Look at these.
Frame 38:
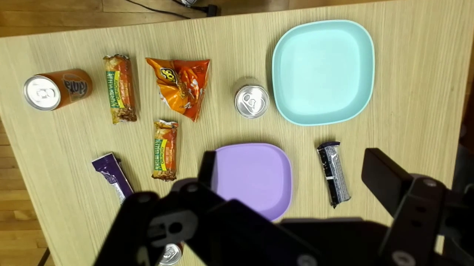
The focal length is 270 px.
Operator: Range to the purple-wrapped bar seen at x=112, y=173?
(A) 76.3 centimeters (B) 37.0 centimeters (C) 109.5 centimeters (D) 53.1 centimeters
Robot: (D)
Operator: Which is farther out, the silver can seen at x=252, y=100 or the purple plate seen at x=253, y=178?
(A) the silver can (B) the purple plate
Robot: (B)
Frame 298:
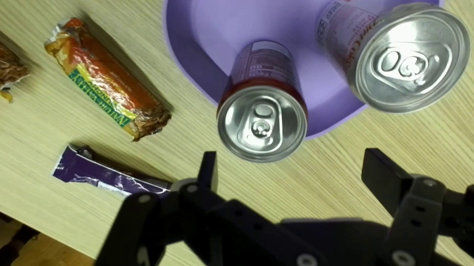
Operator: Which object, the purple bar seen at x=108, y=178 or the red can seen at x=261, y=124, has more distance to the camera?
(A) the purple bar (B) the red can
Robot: (A)
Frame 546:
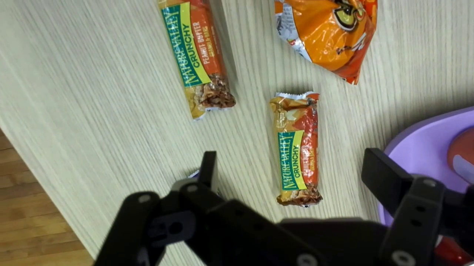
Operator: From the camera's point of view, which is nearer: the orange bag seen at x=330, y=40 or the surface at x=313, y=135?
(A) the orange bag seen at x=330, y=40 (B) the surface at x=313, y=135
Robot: (A)
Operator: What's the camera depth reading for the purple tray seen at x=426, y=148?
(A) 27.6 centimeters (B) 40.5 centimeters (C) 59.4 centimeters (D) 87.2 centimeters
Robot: (A)
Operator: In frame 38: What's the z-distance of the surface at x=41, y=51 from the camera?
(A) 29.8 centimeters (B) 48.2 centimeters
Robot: (B)
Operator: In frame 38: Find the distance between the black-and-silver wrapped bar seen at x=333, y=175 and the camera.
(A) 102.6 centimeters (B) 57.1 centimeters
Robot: (B)
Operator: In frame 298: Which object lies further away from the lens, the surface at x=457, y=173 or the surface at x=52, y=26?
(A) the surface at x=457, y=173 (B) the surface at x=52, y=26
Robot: (A)
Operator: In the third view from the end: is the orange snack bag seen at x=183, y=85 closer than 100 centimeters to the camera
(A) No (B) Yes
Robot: (B)
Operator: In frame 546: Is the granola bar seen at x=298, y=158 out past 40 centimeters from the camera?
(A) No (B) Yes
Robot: (A)
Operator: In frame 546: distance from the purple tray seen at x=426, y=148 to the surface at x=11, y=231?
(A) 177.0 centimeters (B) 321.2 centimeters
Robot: (A)
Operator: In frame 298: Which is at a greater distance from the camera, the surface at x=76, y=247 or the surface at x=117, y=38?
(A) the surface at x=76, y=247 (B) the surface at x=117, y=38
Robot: (A)
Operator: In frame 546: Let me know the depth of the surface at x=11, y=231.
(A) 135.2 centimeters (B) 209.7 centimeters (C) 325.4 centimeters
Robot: (A)
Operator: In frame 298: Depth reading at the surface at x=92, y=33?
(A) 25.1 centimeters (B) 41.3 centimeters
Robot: (A)
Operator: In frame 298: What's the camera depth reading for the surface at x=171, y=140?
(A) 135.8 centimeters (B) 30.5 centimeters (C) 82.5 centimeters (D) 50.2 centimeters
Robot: (B)
